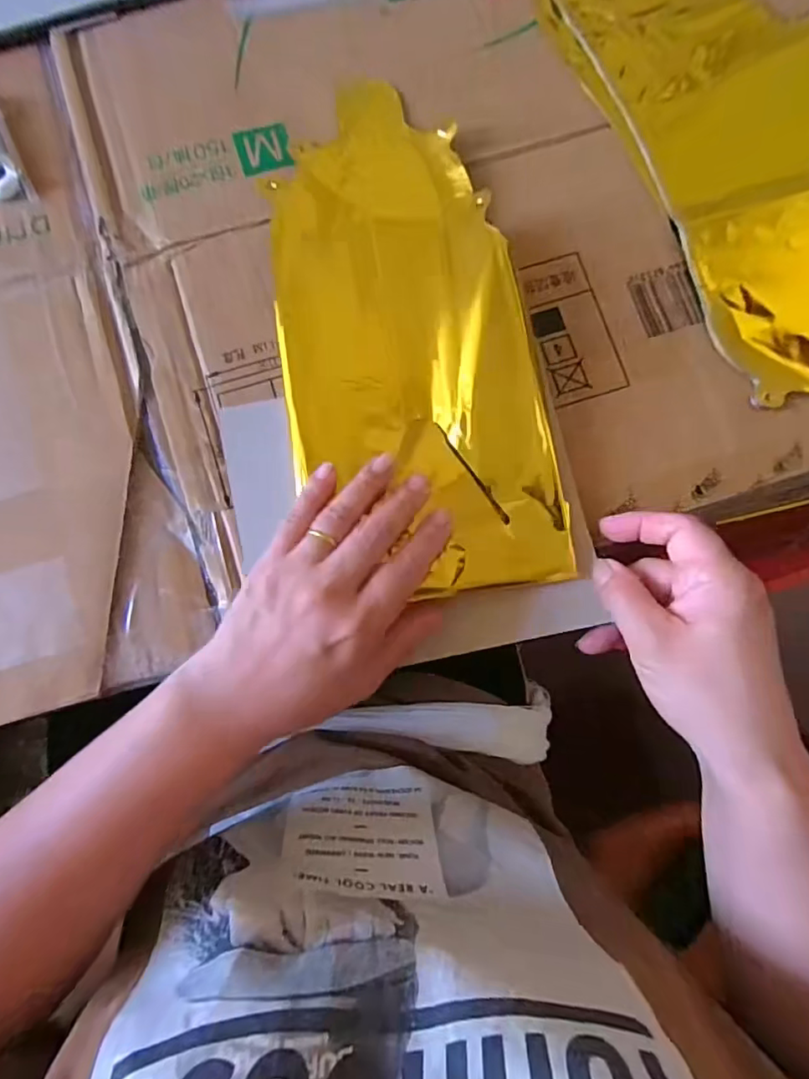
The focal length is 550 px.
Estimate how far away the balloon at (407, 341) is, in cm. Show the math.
Opposite edges: (353, 85), (457, 593)
Physical span: about 29.9 cm
Apparent span = sqrt((457 - 353)^2 + (593 - 85)^2) = 519 px
Depth = focal length * physical span / apparent span = 550 * 29.9 / 519 = 31.7 cm
